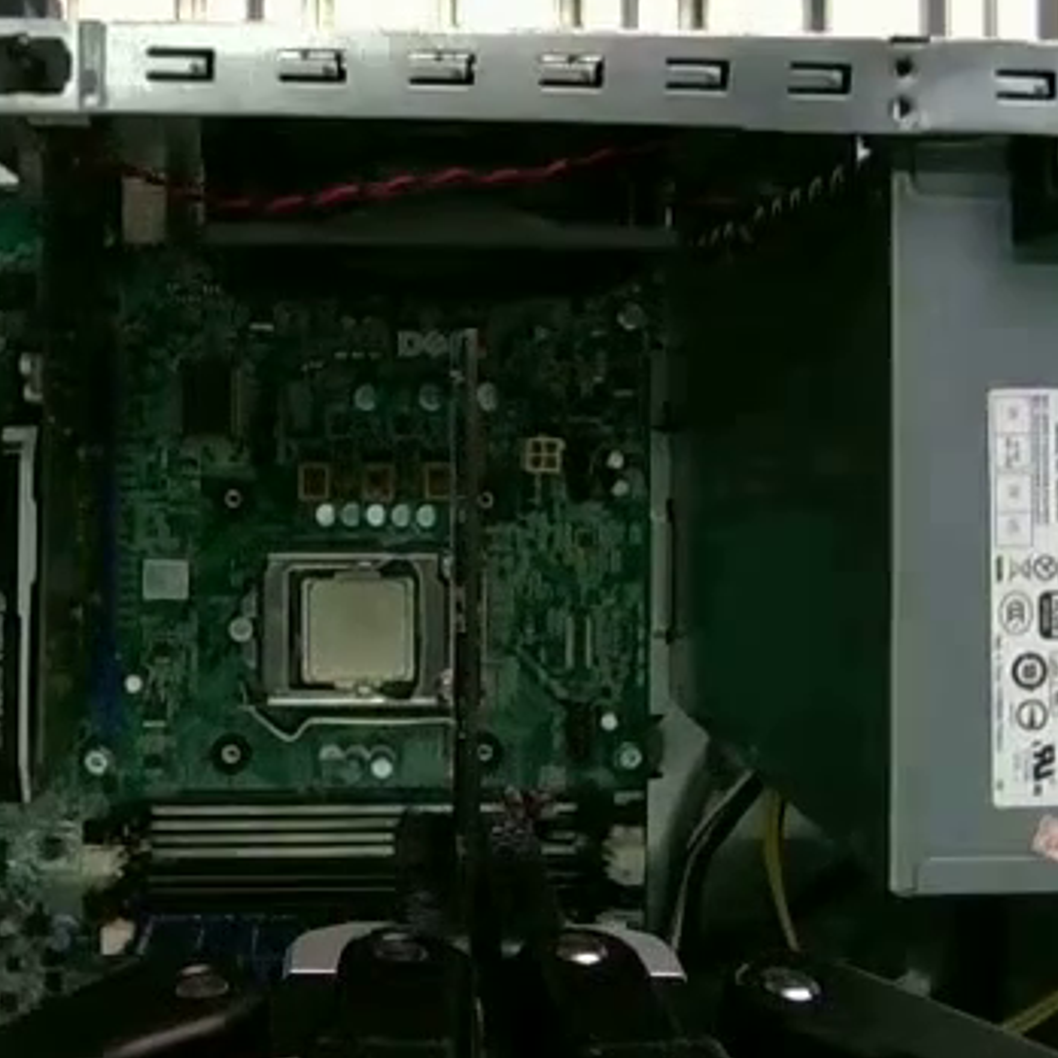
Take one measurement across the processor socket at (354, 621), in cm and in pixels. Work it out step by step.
Physical span ≈ 4.6 cm
Endpoints: (354, 554), (354, 709)
Span in pixels = 709 - 554 = 155 px
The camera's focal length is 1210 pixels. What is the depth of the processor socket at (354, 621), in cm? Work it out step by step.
Distance from the camera = focal length · physical span / span in pixels = 1210 · 4.6 / 155 = 35.9 cm
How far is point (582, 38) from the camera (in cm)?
20.6
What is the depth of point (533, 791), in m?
0.36
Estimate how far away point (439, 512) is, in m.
0.36
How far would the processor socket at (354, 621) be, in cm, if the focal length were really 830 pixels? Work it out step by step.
Distance from the camera = focal length · physical span / span in pixels = 830 · 4.6 / 155 = 24.6 cm
